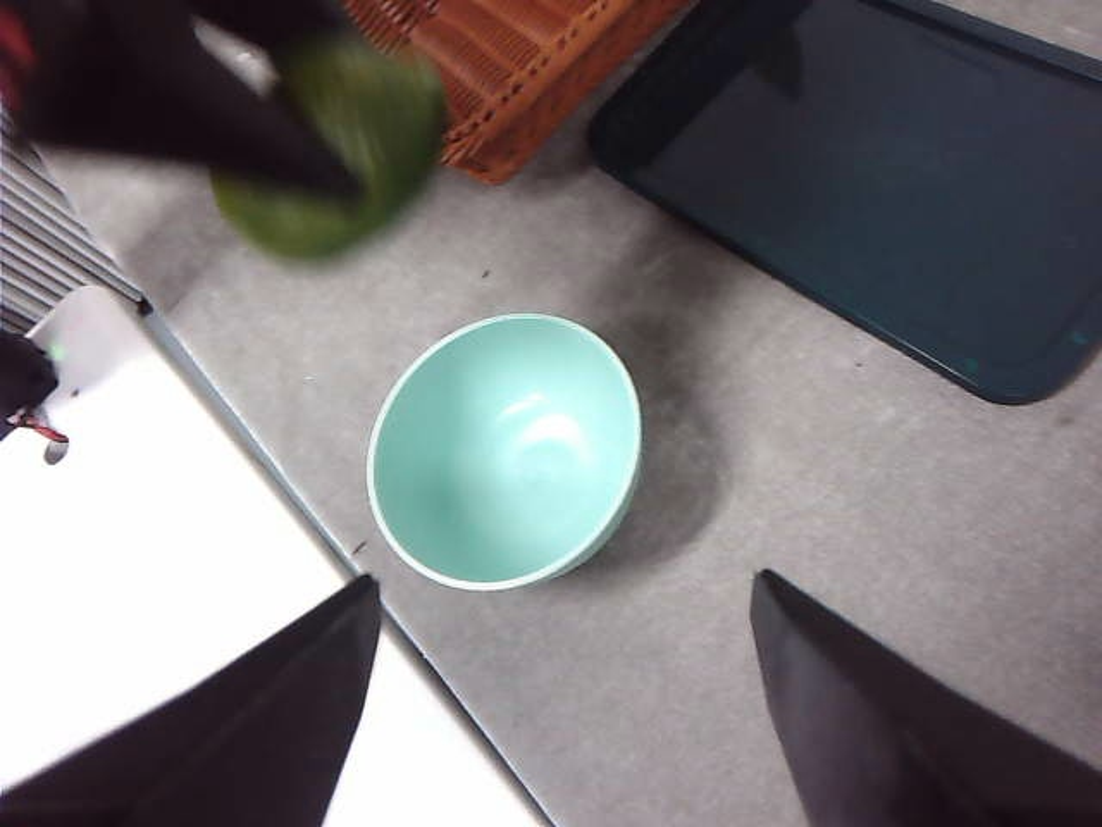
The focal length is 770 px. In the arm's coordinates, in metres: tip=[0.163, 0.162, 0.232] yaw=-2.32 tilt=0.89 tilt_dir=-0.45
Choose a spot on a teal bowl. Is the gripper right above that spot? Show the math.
Teal bowl: pixel (503, 455)
Where the gripper would land: (745, 718)
Gap right in the picture ≈ -0.099 m
Gap up in the picture ≈ 0.117 m
Picture right, in the arm's axes = (cos(yaw), sin(yaw)) = (cos(-2.32), sin(-2.32)) = (-0.681, -0.732)
Picture up, in the arm's axes = (-sin(yaw), cos(yaw)) = (0.732, -0.681)
Move = gap right * picture right + gap up * picture up = -0.099 * (-0.681, -0.732) + 0.117 * (0.732, -0.681) = (0.153, -0.007) m
Goal = tip + move = (0.163, 0.162) + (0.153, -0.007) = (0.316, 0.155) m
Distance to move = sqrt(0.153^2 + (-0.007)^2) = 0.153 m
Lined up (within 0.02 m)? 0.153 >= 0.02, so no
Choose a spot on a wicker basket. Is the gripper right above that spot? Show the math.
Wicker basket: pixel (503, 93)
Where the gripper would land: (745, 718)
Gap right in the picture ≈ -0.077 m
Gap up in the picture ≈ 0.275 m
Picture right, in the arm's axes = (cos(yaw), sin(yaw)) = (cos(-2.32), sin(-2.32)) = (-0.681, -0.732)
Picture up, in the arm's axes = (-sin(yaw), cos(yaw)) = (0.732, -0.681)
Move = gap right * picture right + gap up * picture up = -0.077 * (-0.681, -0.732) + 0.275 * (0.732, -0.681) = (0.254, -0.131) m
Goal = tip + move = (0.163, 0.162) + (0.254, -0.131) = (0.417, 0.031) m
Distance to move = sqrt(0.254^2 + (-0.131)^2) = 0.286 m
Lined up (within 0.02 m)? 0.286 >= 0.02, so no
